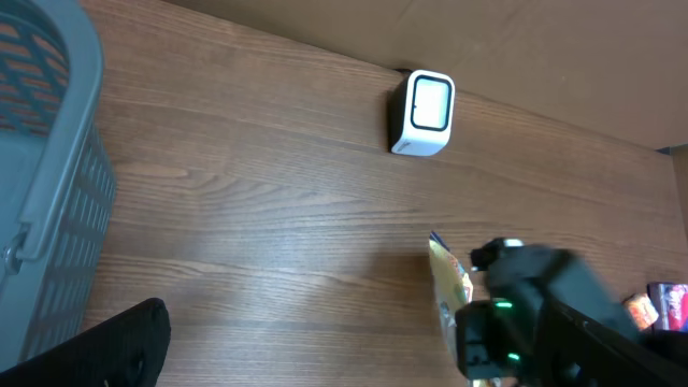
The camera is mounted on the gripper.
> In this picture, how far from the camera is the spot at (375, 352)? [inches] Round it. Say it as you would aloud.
twenty-one inches
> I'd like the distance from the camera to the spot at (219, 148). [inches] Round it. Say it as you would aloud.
twenty inches
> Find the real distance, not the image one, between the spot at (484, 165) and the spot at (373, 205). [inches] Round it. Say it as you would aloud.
ten inches
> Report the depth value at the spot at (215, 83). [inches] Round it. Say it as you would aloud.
twenty-one inches
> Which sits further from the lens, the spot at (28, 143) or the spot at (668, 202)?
the spot at (668, 202)
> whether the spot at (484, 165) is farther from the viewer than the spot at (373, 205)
yes
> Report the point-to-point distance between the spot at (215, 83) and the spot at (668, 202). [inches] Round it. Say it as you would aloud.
forty-three inches
